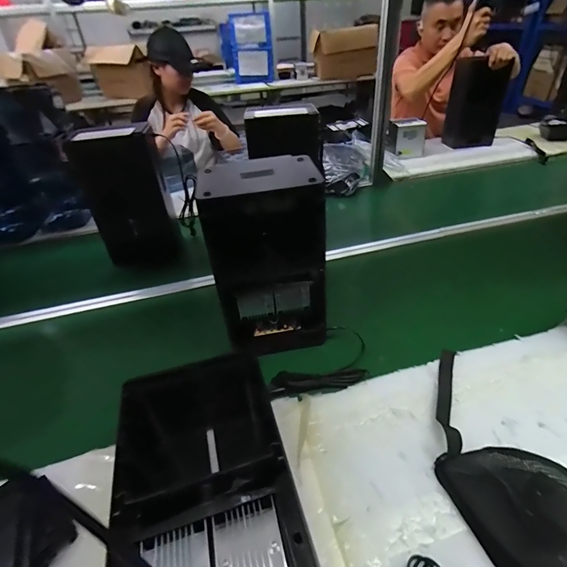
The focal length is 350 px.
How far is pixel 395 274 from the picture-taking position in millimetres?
1124

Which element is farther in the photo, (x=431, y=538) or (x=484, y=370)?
(x=484, y=370)

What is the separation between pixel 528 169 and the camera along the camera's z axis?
155.7 centimetres

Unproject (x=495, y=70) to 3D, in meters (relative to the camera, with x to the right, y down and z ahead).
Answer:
(0.921, -0.926, 1.512)

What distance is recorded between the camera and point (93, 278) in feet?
3.66

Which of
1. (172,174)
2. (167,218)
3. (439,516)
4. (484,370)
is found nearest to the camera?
(439,516)

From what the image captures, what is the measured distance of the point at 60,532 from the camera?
1.524ft

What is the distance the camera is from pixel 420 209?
1.43 m

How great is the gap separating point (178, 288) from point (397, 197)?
95.8 cm

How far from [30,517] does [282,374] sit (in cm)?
40.6

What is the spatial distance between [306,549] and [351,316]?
0.85 m

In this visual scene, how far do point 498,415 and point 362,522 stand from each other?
0.944ft

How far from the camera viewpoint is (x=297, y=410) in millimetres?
598

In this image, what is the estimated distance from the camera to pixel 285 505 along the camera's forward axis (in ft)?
1.30

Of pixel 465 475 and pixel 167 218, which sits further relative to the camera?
pixel 167 218

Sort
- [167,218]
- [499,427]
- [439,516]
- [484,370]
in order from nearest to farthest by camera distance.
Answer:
[439,516] < [499,427] < [484,370] < [167,218]

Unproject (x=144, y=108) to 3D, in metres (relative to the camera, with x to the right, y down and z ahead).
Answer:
(-0.606, -0.764, 1.546)

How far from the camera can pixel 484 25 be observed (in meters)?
1.40

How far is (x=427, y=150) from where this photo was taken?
5.661ft

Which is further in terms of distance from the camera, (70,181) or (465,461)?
(70,181)

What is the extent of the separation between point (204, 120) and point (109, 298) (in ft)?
3.09

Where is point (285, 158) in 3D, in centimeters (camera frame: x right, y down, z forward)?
(0.3, -21.9, 62.0)

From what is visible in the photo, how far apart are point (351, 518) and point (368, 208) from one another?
1.16m
